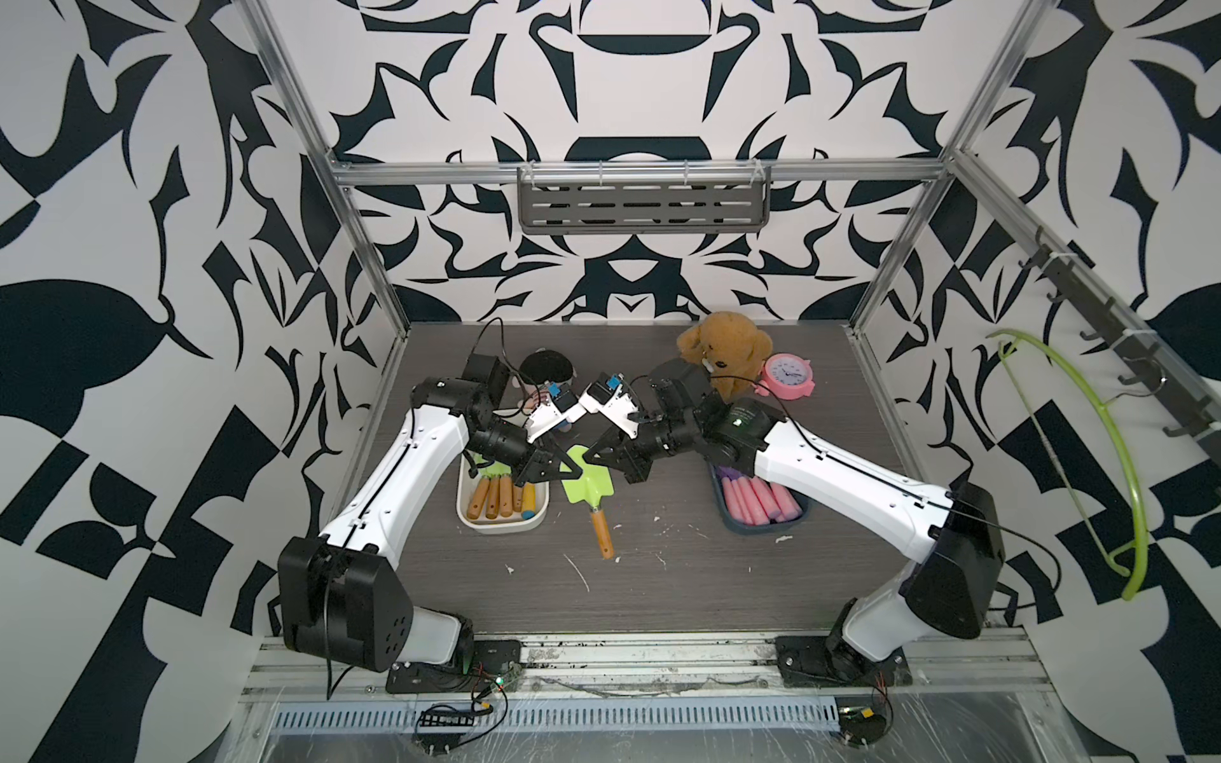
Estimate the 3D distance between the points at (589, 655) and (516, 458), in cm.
36.4
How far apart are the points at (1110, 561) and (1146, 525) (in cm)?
6.4
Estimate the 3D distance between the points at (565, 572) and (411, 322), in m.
0.775
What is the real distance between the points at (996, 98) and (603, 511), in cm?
96.7
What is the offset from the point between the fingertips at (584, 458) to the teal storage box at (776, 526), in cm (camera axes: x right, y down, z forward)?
33.9, 15.1, 15.5
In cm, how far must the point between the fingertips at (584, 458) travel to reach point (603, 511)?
9.6
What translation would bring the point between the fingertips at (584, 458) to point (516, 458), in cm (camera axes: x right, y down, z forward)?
-9.2, -0.9, -5.3
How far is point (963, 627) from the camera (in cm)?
44.7
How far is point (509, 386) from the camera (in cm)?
70.9
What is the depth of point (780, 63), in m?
0.816
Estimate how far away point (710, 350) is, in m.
0.974
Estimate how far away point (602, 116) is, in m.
0.886
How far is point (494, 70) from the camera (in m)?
0.820
